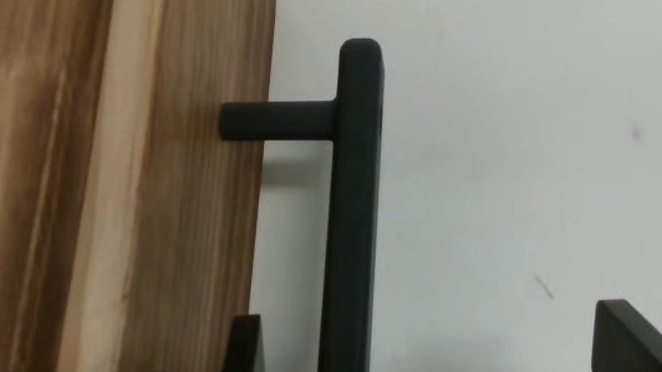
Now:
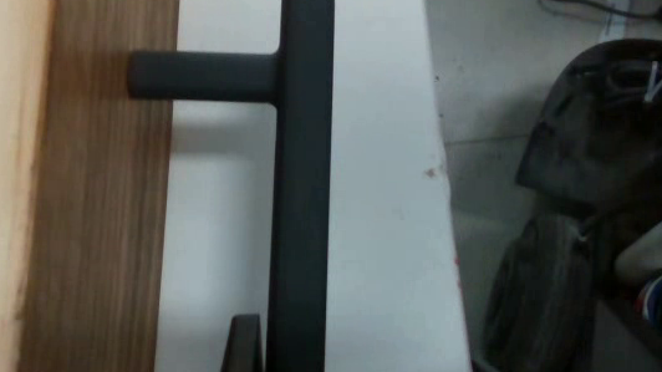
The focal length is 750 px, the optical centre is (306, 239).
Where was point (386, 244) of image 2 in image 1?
out of view
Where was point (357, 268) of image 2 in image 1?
out of view
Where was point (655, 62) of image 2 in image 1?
out of view
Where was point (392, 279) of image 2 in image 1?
out of view
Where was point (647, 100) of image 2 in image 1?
out of view
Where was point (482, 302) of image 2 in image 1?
out of view
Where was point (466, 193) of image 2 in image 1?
out of view
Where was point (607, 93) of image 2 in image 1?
out of view
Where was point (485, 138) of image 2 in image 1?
out of view
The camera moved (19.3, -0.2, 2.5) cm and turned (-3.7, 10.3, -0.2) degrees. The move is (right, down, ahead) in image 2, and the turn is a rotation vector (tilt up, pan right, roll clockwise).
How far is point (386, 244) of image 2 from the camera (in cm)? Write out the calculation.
Match in image 1: out of view, so can't triangulate
Estimated depth ≈ 25.3 cm
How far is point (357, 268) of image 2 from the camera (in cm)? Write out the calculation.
Match in image 1: out of view, so can't triangulate
Estimated depth ≈ 25.2 cm
